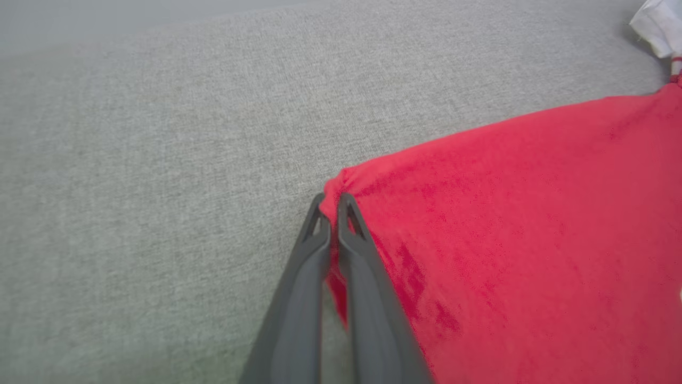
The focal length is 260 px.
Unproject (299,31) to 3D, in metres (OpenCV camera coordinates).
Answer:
(-0.027, -0.103, 0.173)

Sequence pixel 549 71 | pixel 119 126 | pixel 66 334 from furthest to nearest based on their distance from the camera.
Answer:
pixel 549 71
pixel 119 126
pixel 66 334

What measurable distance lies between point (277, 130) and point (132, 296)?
93 mm

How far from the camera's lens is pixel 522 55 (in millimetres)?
169

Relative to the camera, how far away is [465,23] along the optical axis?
18.3 centimetres

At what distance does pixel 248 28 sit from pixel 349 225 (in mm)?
160

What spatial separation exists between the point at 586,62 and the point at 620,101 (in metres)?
0.04

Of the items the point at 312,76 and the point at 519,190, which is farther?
the point at 312,76

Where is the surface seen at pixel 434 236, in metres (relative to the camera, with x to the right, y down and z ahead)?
(0.040, 0.022, 0.110)

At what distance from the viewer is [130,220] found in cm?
11.1

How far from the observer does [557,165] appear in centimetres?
12.9

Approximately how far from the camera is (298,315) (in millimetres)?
60

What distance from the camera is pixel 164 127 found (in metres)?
0.13

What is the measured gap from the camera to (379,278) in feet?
0.22

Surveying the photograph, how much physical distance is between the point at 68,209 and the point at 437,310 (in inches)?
6.49

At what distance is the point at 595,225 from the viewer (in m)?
0.12

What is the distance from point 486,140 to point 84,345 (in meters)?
0.19

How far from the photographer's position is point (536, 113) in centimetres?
14.2

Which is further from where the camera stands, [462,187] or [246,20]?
[246,20]

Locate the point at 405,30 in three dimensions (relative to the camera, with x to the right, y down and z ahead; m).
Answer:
(0.045, -0.105, 0.176)

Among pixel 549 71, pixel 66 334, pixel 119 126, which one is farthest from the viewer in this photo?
pixel 549 71

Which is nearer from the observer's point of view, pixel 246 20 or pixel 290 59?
pixel 290 59

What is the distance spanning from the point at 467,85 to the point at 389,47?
0.06 m
